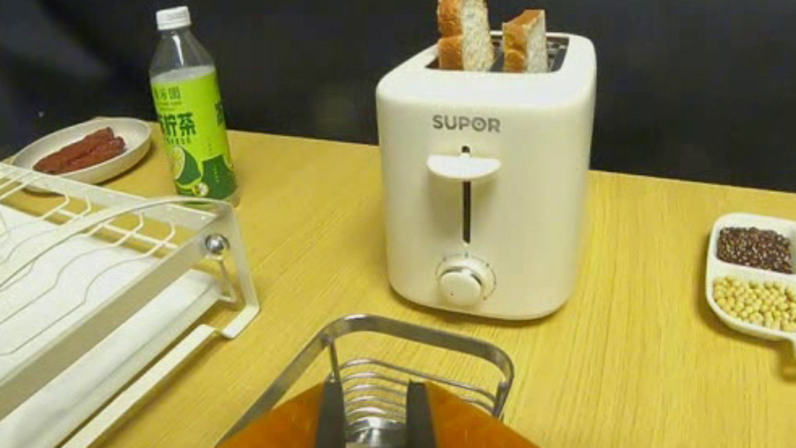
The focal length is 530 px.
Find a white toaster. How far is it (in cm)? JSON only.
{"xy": [479, 130], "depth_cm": 26.0}
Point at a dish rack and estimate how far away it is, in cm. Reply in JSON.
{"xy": [25, 289], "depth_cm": 35.3}
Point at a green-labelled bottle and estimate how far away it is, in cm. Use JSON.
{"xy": [184, 70], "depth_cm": 42.9}
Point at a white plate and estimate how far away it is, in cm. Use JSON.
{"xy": [133, 151], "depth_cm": 60.5}
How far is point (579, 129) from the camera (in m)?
0.270
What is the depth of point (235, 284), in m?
0.374
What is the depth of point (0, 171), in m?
0.428
